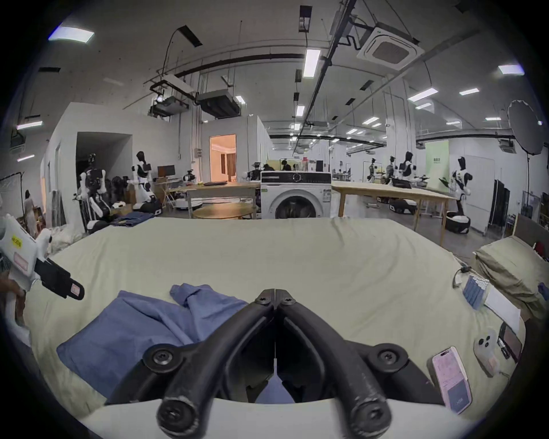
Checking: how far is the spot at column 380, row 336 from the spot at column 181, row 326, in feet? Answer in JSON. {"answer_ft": 1.2}
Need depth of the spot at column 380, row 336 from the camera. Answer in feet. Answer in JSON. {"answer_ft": 0.7}
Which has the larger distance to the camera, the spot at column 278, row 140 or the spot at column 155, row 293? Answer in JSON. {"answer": "spot at column 278, row 140"}
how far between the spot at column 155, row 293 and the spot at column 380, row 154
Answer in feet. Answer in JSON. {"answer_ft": 28.2}
